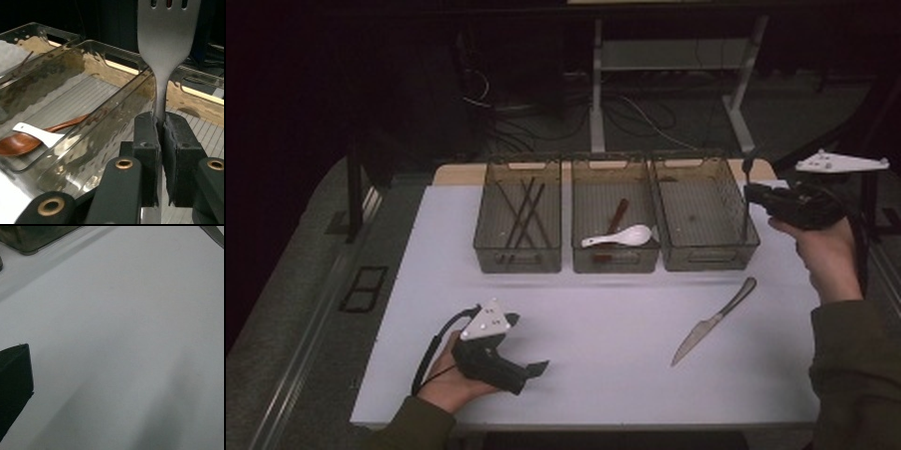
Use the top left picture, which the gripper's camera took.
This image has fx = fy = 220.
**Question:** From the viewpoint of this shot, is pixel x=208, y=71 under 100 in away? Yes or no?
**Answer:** Yes.

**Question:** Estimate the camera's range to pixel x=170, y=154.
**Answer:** 7.9 cm.

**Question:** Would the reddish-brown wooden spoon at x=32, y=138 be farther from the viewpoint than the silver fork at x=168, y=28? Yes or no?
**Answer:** Yes.

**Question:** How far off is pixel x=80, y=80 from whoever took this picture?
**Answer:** 45.4 cm.

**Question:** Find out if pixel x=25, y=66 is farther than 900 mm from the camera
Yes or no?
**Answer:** No.

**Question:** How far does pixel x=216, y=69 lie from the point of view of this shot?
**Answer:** 156.6 cm.

